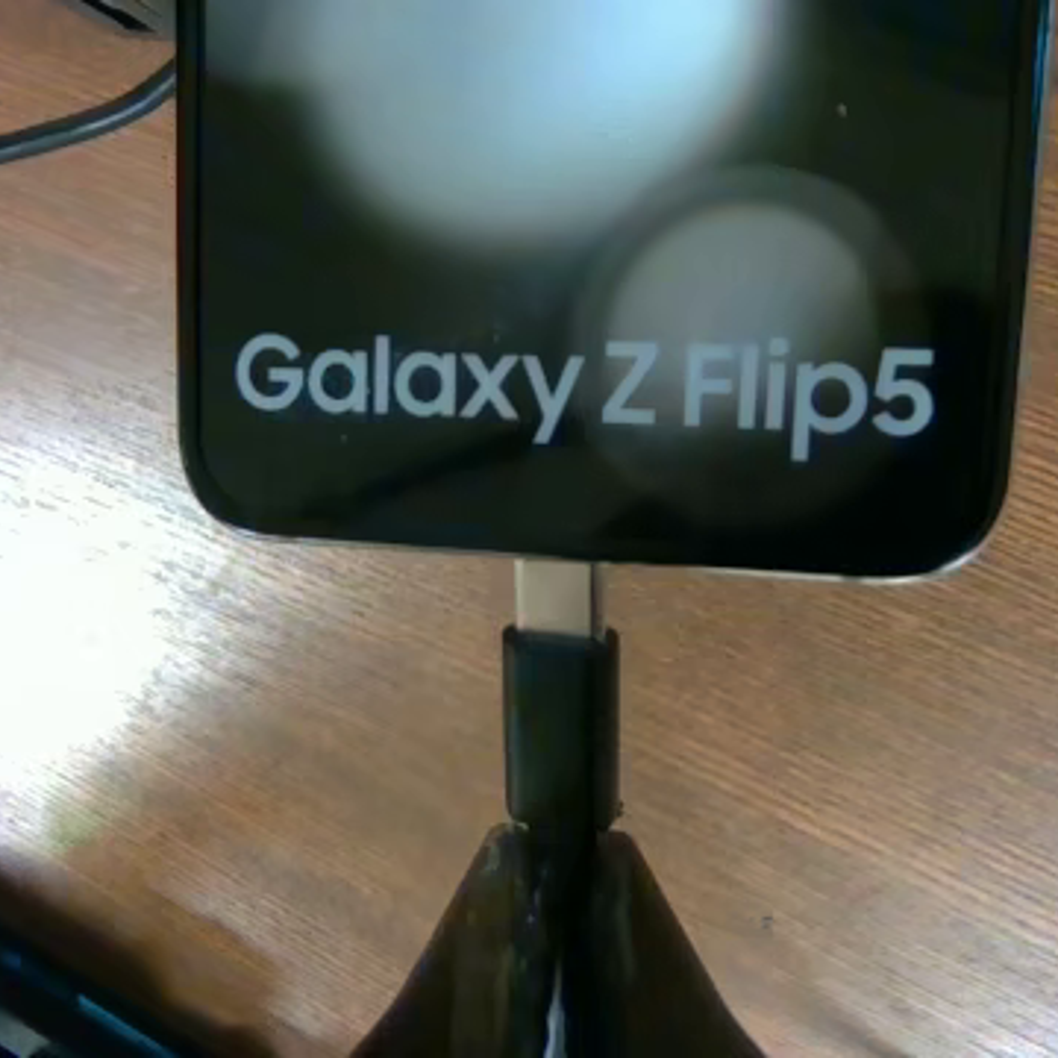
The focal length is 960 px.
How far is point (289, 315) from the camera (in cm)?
7.9
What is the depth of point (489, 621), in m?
0.251
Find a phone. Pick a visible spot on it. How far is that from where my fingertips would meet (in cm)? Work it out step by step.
Where the fingertips would meet: pixel (574, 876), depth ≈ 9.5 cm
Phone: pixel (606, 236), depth ≈ 7.5 cm
Ahead = object depth − fingertip depth = 7.5 − 9.5 = -2.0 cm
Right of the fingertips ≈ 0.3 cm
Down from the fingertips ≈ -5.8 cm
Straight-line distance = √(ahead² + right² + down²) = √((-2.0)² + 0.3² + (-5.8)²) = 6.1 cm
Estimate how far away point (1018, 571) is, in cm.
21.3
